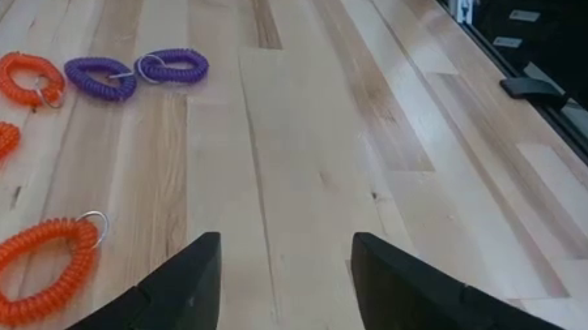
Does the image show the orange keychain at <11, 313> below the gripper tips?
Yes.
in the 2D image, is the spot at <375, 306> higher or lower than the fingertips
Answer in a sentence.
In the 2D image, the spot at <375, 306> appears lower than the fingertips.
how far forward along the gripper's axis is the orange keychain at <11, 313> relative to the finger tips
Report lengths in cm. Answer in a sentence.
Looking down the gripper's axis, the fingertips are behind the orange keychain at <11, 313> by 6.0 cm.
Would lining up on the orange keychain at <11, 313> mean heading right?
no
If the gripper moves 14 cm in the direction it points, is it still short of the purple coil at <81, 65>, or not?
yes
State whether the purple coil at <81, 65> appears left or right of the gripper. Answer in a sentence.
To line up with the purple coil at <81, 65>, the gripper must shift left.
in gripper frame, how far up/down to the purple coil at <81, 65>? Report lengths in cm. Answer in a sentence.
The up/down move of the end effector in its own frame that lines it up with the purple coil at <81, 65> is 2.8 cm up.
